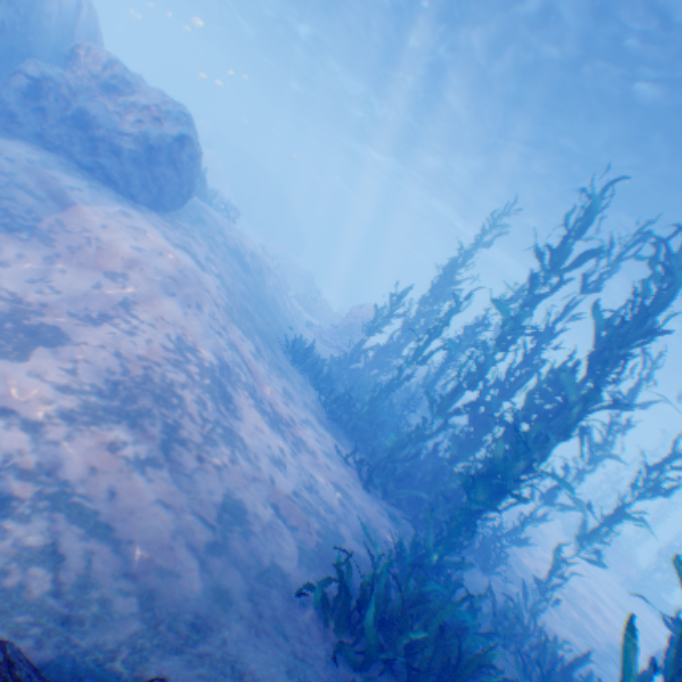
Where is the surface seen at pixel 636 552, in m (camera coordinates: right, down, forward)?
(34.01, 24.50, 63.92)

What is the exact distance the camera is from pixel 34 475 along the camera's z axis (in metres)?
4.68

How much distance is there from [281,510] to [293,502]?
46cm

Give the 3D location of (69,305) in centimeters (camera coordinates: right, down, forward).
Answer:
(-412, -55, 732)

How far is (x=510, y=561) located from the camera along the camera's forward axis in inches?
523

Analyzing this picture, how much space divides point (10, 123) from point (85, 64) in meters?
3.19

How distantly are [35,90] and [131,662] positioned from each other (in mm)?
13140

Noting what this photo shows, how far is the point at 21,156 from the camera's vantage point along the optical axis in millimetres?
10306

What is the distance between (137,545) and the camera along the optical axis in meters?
4.66

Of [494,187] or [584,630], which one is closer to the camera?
[584,630]

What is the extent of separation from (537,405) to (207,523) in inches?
248

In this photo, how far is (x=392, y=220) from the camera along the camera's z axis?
6647 cm

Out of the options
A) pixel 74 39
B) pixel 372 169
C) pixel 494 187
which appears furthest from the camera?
pixel 372 169

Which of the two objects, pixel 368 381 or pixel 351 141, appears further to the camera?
pixel 351 141

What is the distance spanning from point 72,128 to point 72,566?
11566mm

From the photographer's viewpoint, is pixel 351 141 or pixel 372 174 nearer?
pixel 351 141

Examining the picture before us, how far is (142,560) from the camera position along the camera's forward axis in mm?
4584

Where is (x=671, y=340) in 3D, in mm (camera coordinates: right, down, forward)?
(20248, -120, 33834)

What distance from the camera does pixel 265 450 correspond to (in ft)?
25.4

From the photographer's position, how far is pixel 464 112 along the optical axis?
25219 mm

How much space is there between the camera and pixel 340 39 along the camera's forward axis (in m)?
27.5

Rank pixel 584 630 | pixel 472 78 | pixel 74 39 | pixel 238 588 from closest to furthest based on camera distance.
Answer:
pixel 238 588, pixel 584 630, pixel 74 39, pixel 472 78

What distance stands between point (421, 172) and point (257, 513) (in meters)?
36.7
